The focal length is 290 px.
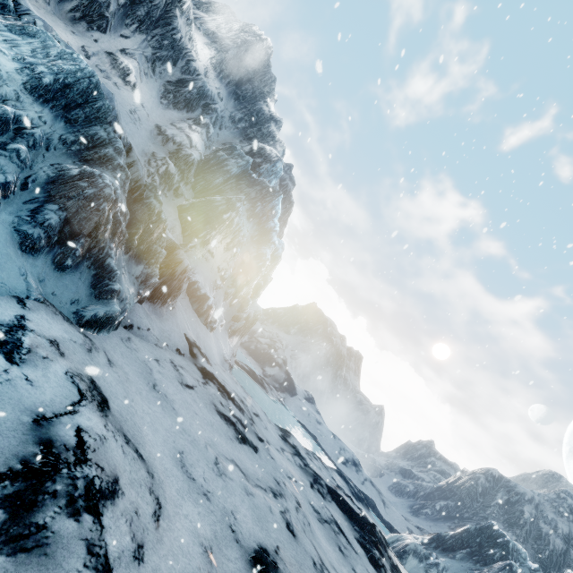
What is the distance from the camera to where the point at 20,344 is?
16.4 ft

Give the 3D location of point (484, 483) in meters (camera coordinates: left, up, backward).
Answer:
(-40.95, -40.76, -59.16)

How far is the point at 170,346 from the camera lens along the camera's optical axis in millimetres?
13094

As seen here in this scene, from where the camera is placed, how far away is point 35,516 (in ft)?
10.8

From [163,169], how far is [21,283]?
14670 millimetres

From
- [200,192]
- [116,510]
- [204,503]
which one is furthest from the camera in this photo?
[200,192]

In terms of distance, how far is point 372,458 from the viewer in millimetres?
76062

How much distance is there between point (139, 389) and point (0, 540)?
514cm

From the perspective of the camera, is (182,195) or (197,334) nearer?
(197,334)

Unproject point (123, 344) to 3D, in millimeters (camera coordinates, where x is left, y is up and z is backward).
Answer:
(5320, -1880, -9328)

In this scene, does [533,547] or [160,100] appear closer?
[160,100]

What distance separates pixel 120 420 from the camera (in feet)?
19.7

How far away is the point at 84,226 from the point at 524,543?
76359mm

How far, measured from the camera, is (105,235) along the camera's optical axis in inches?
341

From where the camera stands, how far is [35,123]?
7.63 m

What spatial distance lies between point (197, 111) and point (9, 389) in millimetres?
28283

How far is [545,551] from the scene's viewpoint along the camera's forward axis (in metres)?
47.5

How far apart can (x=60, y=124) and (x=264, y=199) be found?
19.5 meters

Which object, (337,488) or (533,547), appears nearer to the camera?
(337,488)

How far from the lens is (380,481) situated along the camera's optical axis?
2603 inches

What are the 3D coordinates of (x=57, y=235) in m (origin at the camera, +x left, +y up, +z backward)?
(5.91, 1.33, -7.41)

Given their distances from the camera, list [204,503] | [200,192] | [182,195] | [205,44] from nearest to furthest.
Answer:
[204,503], [182,195], [200,192], [205,44]

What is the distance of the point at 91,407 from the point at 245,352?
49.4 m
